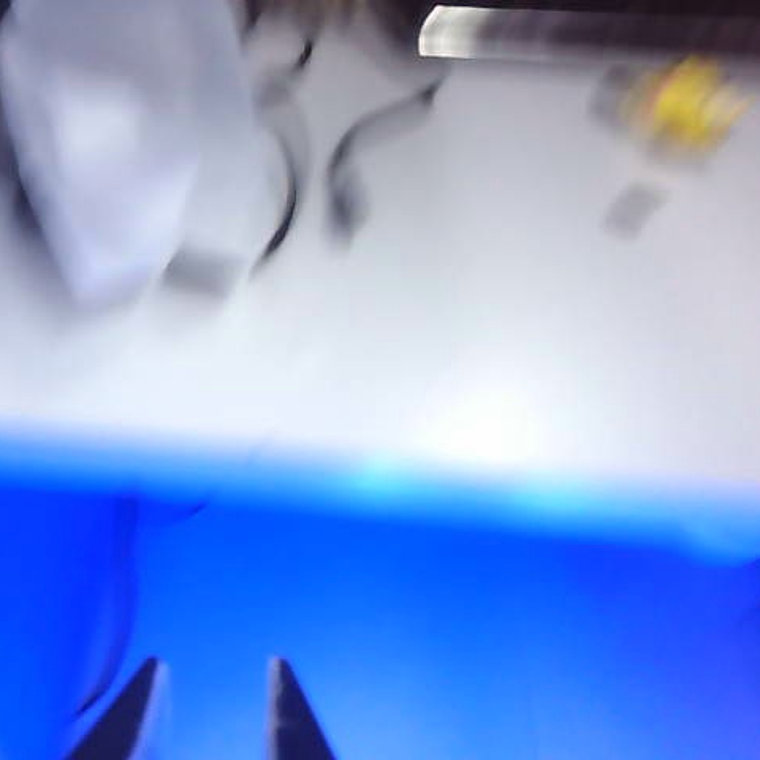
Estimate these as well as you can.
Determine the left-right offset of the doll at (686, 98) from the fingertips.
=> right by 0.213 m
In the approach direction, what's the distance between the fingertips and the doll at (686, 98)?
=> ~0.336 m
